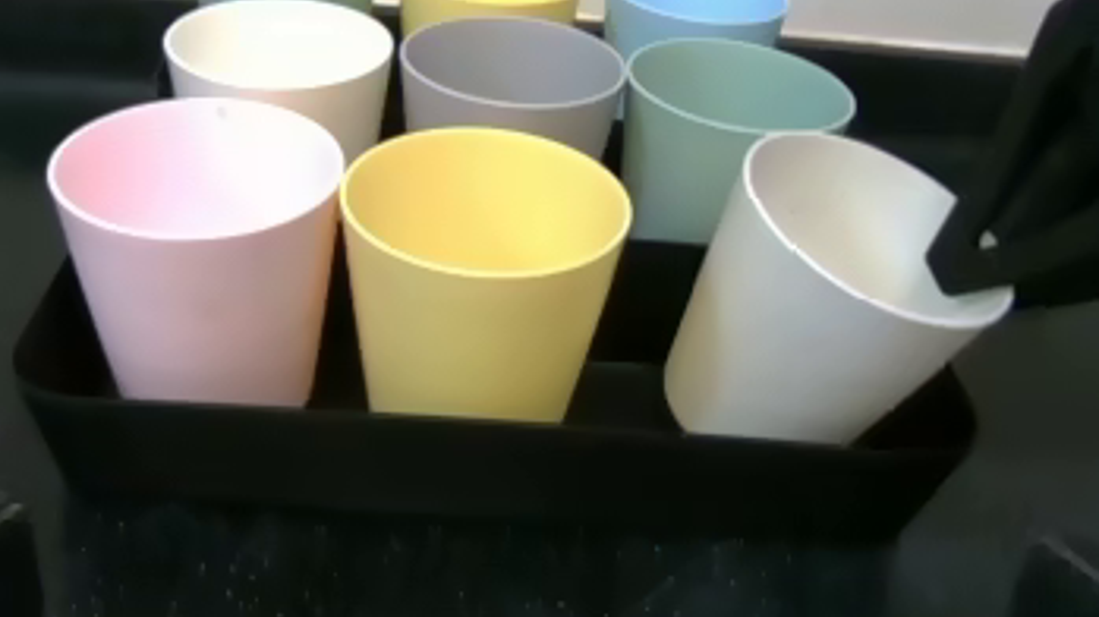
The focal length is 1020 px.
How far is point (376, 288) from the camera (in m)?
0.254
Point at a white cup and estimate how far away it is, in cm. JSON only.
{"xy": [823, 294], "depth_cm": 24.5}
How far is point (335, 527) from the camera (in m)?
0.282
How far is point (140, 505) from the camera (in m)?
0.282
